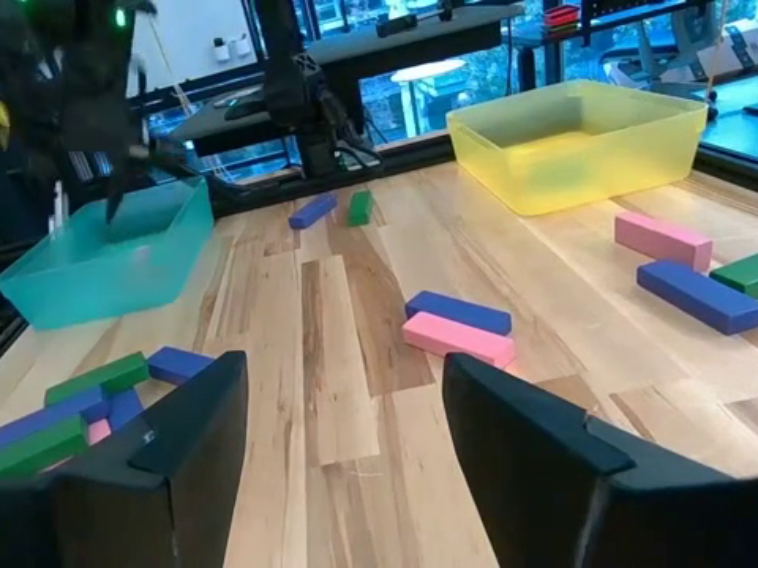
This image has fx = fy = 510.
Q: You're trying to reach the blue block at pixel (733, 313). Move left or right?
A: right
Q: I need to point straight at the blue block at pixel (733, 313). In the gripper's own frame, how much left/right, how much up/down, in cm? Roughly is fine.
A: 24 to the right / 7 down
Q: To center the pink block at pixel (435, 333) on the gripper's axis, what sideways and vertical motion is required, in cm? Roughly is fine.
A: 7 to the right / 10 down
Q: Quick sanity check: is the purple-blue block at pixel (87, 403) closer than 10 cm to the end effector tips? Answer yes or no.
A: no
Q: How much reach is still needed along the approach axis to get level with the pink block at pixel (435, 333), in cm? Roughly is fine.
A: 22
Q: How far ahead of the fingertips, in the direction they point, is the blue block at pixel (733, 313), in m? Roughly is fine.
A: 0.18
